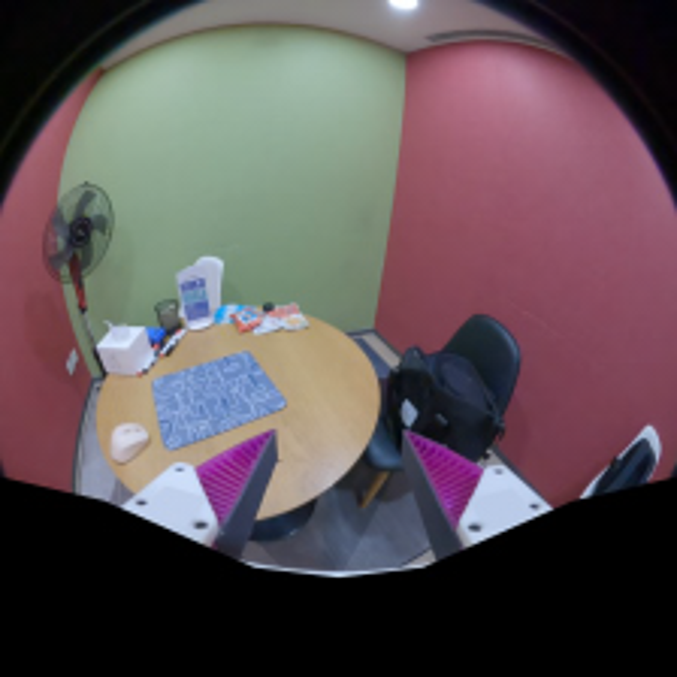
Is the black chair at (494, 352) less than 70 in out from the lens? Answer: yes
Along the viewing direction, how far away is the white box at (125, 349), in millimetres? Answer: Around 527 mm.
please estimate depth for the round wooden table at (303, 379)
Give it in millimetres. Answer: Around 659 mm.
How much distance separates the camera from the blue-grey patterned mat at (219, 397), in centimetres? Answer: Around 56.3 cm.
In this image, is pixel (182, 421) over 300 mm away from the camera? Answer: yes
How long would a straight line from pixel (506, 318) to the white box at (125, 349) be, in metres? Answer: Estimated: 1.597 m.
